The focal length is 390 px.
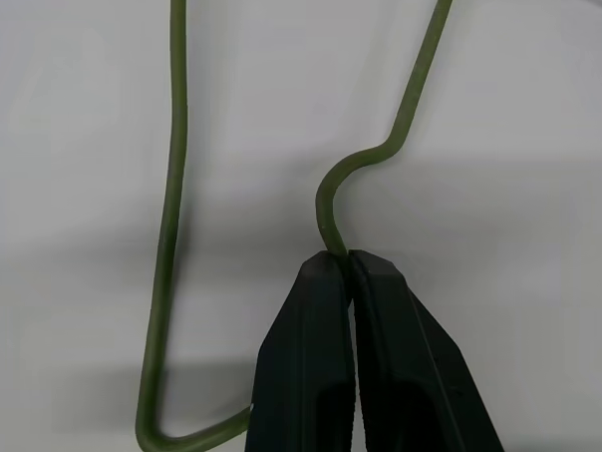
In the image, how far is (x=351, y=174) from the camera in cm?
10.8

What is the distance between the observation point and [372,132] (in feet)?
0.361

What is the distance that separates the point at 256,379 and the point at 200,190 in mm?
57

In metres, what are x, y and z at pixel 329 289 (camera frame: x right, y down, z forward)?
(0.005, 0.012, 0.075)

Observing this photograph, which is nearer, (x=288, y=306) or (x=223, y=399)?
(x=288, y=306)

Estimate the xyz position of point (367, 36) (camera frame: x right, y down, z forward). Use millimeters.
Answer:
(19, -55, 114)

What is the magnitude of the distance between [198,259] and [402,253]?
0.177ft

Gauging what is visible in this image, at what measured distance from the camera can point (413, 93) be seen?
109mm

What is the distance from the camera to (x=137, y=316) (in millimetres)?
99

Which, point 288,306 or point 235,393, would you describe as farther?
point 235,393

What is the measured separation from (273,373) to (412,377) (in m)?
0.022

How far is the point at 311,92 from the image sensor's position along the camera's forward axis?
110mm

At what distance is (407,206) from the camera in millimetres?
108

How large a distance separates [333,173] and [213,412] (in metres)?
0.067

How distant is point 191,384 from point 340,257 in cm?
4.9

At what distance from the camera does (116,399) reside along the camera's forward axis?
0.311 ft

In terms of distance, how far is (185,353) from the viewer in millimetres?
98

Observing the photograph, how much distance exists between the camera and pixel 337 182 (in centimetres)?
10.1

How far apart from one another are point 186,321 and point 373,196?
5.9 centimetres

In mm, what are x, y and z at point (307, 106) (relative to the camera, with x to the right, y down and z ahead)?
(2, -33, 110)

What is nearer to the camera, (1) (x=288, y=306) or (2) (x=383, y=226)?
(1) (x=288, y=306)
